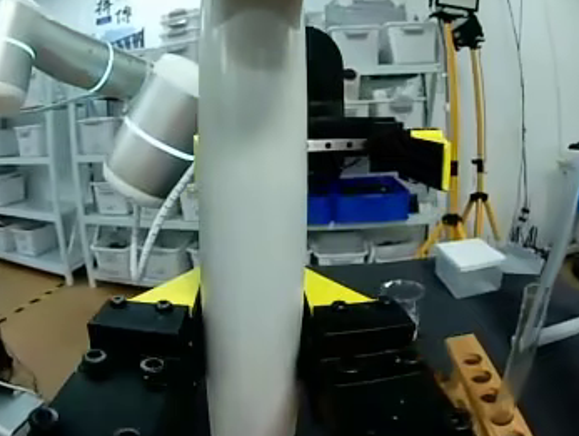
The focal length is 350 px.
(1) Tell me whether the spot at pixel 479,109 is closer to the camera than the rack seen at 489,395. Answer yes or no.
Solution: No
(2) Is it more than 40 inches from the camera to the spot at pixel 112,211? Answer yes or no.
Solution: Yes
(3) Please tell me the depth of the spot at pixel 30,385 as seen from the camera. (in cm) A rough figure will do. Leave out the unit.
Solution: 116
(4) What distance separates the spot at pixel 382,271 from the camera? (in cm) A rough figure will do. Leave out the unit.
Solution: 75
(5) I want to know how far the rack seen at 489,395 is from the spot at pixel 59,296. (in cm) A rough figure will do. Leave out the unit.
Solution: 254
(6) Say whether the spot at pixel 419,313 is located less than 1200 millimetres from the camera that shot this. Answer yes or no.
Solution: Yes
